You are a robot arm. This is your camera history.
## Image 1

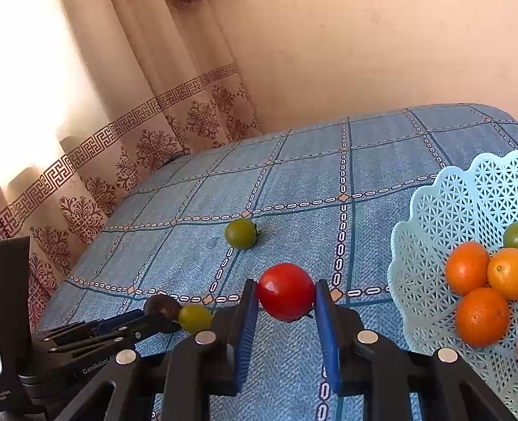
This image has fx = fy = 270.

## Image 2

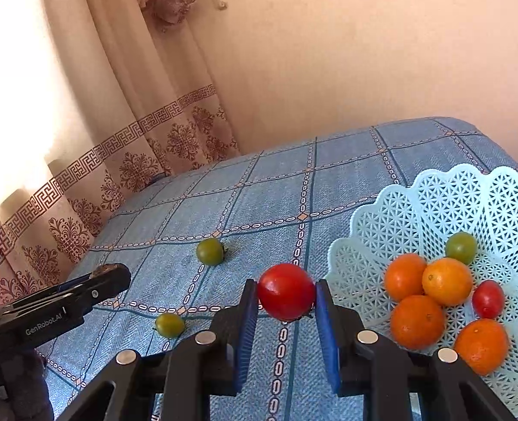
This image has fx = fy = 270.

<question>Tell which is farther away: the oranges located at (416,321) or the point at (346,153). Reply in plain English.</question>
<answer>Of the oranges located at (416,321) and the point at (346,153), the more distant from the viewpoint is the point at (346,153).</answer>
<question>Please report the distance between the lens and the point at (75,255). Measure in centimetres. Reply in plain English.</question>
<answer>The photo places the point at (75,255) at a depth of 50.6cm.</answer>
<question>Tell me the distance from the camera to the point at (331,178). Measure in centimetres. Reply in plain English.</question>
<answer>The depth at the point at (331,178) is 38.0cm.</answer>
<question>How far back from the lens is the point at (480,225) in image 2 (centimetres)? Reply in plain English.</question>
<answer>The camera is separated from the point at (480,225) in image 2 by 18.0cm.</answer>
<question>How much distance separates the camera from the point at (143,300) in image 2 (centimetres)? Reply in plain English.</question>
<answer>From the lens, the point at (143,300) in image 2 is about 30.7cm away.</answer>
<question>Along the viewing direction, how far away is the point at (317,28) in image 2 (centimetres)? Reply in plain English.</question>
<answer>Looking through the camera, the point at (317,28) in image 2 is about 87.6cm away.</answer>
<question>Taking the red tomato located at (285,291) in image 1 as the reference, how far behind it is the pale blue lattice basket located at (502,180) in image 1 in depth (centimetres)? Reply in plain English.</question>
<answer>With the red tomato located at (285,291) in image 1 set to zero depth, the pale blue lattice basket located at (502,180) in image 1 sits at 4.4cm.</answer>
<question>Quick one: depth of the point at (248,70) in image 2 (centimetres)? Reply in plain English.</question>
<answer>The z-distance from the camera to the point at (248,70) in image 2 is 106.0cm.</answer>
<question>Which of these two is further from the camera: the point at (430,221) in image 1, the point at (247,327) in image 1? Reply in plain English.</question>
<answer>Between the point at (430,221) in image 1 and the point at (247,327) in image 1, the greater distance from the camera belongs to the point at (430,221) in image 1.</answer>
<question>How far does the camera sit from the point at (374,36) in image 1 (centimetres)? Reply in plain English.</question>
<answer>Relative to the camera, the point at (374,36) in image 1 sits at a depth of 80.6cm.</answer>
